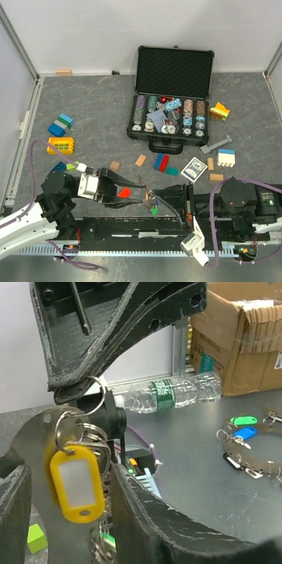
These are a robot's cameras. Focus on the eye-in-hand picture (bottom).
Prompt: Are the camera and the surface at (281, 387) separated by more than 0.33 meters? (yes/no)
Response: Yes

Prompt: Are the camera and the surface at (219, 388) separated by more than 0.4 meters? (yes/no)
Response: Yes

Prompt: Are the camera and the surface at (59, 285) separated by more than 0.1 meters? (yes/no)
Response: Yes

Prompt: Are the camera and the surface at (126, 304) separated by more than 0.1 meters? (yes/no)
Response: Yes

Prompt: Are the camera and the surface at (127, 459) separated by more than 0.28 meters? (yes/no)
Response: Yes

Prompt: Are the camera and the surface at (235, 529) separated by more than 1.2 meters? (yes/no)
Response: No

